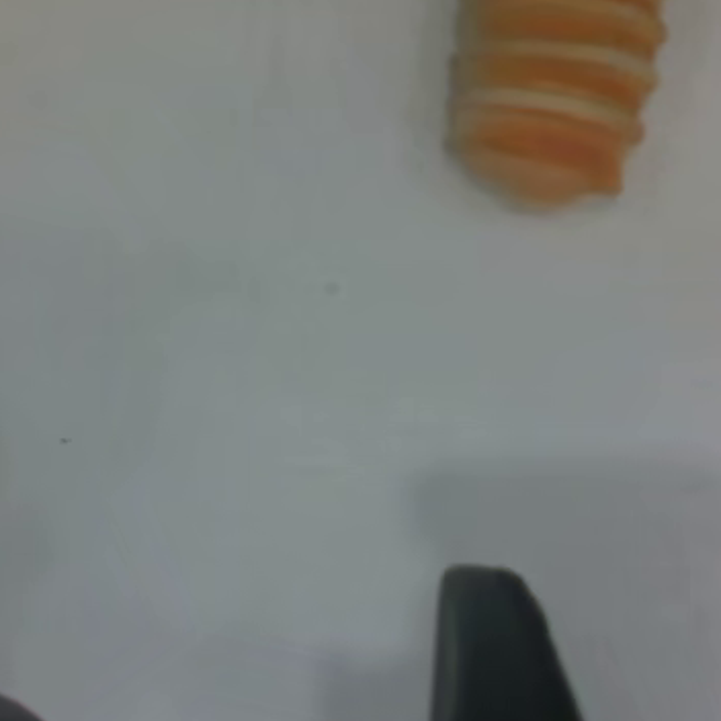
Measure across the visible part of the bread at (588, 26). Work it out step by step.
Actual size ≈ 6.2 cm
Endpoints: (460, 13), (665, 34)
Size in pixels = √((665 - 460)² + (34 - 13)²) = 206 px
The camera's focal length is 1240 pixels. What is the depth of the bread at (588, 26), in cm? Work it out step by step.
Distance from the camera = focal length × actual size / size in pixels = 1240 × 6.2 / 206 = 37.3 cm
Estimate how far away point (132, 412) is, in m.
0.42
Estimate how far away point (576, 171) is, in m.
0.37
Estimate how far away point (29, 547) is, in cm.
41.7
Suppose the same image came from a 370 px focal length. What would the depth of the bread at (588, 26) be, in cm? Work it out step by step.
Distance from the camera = focal length × actual size / size in pixels = 370 × 6.2 / 206 = 11.1 cm
